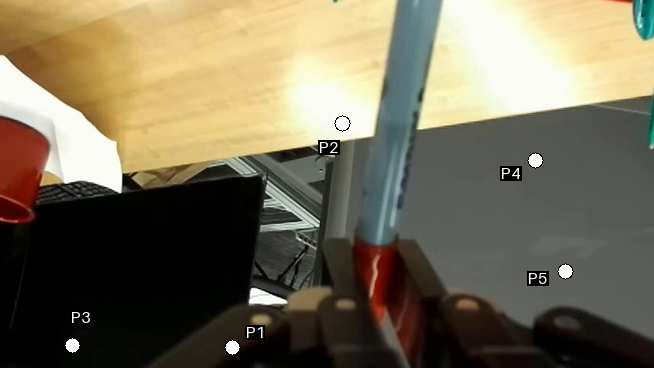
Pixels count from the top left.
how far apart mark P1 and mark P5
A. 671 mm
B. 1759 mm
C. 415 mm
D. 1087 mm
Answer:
B. 1759 mm
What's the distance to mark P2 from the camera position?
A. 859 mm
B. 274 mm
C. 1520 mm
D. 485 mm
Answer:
D. 485 mm
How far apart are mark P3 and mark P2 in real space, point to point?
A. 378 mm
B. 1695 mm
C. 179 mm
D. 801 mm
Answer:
D. 801 mm
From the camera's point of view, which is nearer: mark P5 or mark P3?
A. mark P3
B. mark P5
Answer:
A. mark P3
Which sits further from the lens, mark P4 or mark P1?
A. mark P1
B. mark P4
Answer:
B. mark P4
